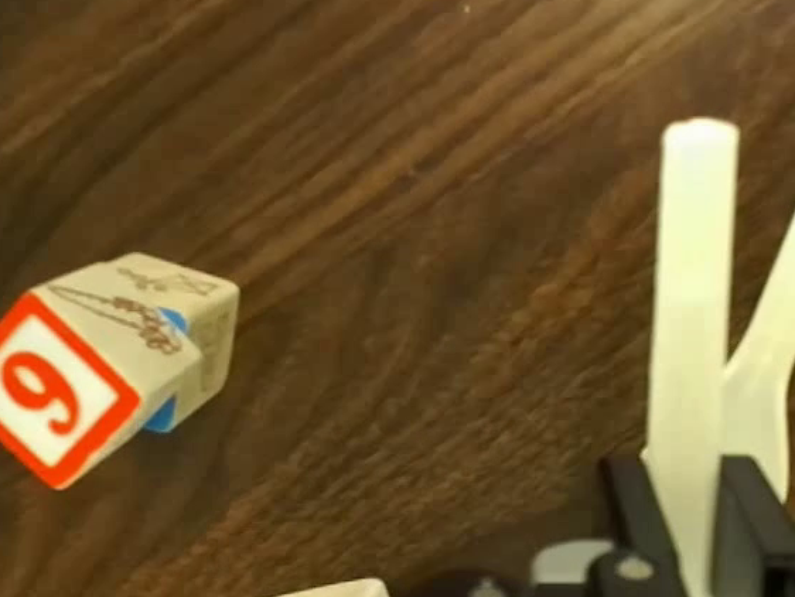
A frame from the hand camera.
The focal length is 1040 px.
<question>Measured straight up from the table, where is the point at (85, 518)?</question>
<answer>~0.000 m</answer>
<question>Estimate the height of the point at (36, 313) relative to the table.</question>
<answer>~0.060 m</answer>
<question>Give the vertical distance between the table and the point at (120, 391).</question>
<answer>~0.060 m</answer>
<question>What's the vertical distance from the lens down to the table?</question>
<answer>~0.241 m</answer>
